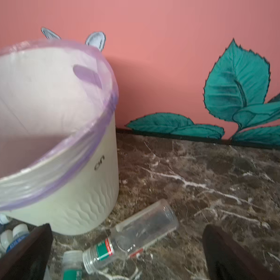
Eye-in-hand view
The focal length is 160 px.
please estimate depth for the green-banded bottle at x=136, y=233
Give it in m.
0.323 m.
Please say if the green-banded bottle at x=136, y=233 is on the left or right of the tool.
Right.
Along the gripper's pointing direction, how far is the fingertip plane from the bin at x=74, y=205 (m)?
0.111 m.
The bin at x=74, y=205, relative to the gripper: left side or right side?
Left.
